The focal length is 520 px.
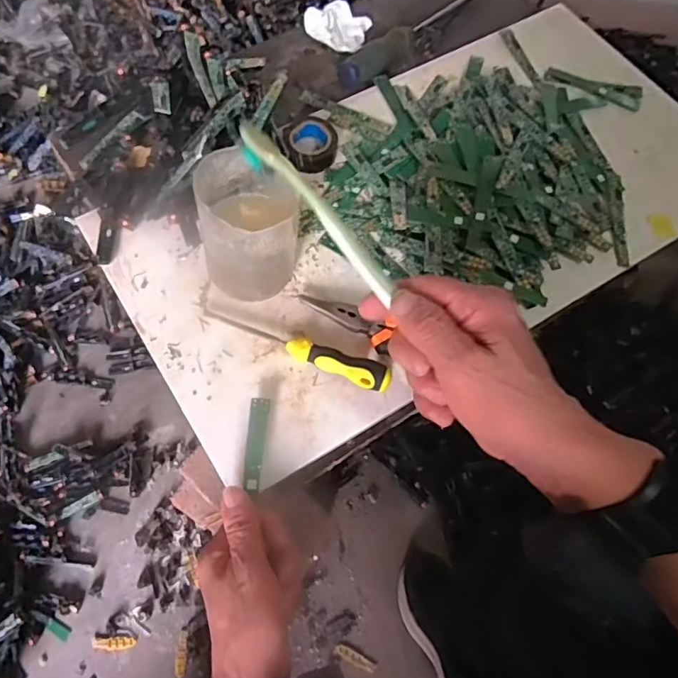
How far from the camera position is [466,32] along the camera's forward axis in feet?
2.191

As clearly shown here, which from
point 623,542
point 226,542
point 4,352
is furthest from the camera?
point 4,352

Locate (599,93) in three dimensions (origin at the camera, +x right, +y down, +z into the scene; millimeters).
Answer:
(266, -253, 604)

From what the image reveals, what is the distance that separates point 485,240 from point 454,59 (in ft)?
0.796

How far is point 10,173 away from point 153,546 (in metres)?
0.745

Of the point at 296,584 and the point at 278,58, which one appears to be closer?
the point at 296,584

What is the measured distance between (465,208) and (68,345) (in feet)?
2.199

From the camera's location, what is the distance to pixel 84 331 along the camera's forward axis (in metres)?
0.843

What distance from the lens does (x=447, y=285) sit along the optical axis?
31.0 centimetres

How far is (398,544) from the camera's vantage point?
0.787 m

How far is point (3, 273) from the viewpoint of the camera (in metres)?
0.839

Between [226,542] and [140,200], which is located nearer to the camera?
[226,542]

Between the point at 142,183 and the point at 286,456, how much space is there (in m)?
0.266

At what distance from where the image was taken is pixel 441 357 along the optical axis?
0.934 ft

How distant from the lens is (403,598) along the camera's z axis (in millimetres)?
731

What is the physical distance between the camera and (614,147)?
0.581 meters

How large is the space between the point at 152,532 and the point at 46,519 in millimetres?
153

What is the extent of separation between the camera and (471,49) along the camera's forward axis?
608mm

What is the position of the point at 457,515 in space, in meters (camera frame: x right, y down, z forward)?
(0.168, 0.267, 0.787)

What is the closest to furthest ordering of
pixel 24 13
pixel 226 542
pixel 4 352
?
pixel 226 542 < pixel 4 352 < pixel 24 13

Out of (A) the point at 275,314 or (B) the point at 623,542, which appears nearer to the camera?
(B) the point at 623,542

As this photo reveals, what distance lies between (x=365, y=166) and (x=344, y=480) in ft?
1.605

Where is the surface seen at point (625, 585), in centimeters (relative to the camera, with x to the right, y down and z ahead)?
(14.2, 12.6, 27.7)
